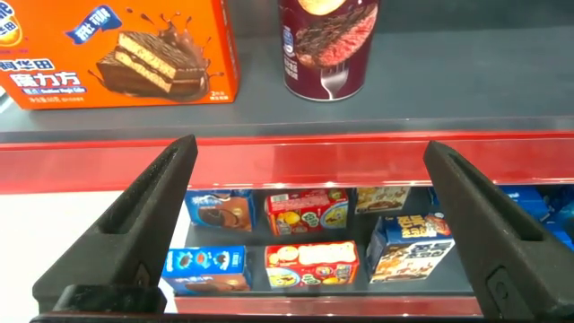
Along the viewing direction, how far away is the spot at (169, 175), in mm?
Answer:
Approx. 99mm.
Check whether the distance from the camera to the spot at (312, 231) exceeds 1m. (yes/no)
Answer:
No.
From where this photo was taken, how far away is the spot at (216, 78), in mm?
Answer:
Approx. 214mm.
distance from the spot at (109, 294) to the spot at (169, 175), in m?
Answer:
Approx. 0.043m.
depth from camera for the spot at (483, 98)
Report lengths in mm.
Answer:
Approx. 219mm.
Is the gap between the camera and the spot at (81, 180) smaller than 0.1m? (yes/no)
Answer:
No.
